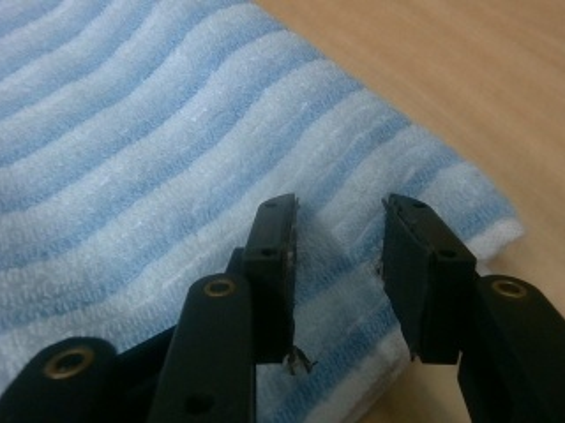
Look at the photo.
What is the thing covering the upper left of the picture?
It looks like a striped terry-cloth towel.
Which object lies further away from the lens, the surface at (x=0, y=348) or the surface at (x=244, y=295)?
surface at (x=0, y=348)
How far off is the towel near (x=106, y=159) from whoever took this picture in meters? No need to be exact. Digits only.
0.13
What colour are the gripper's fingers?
The gripper's fingers are black.
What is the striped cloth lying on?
A light brown, wood-look surface
